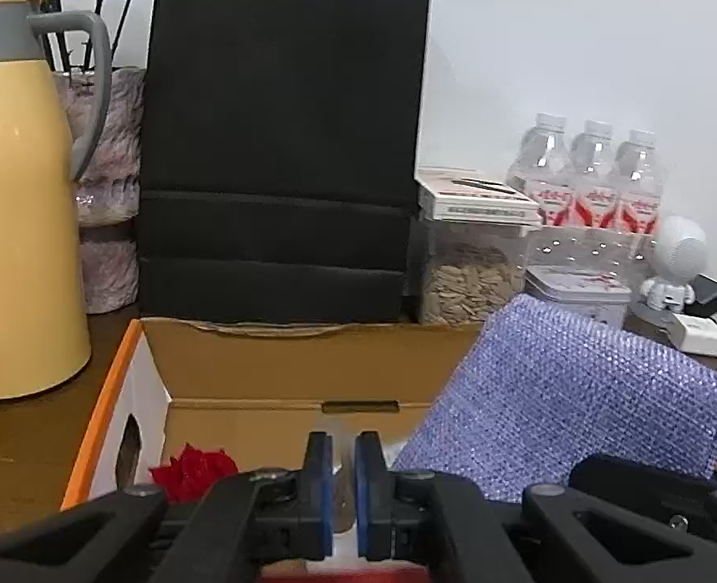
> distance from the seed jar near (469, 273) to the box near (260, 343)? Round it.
0.24 meters
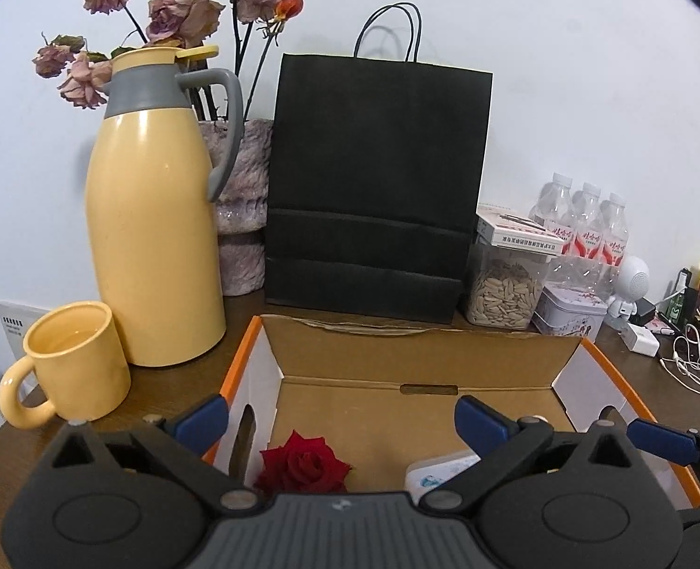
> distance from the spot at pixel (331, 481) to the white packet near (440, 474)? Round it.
0.07 meters
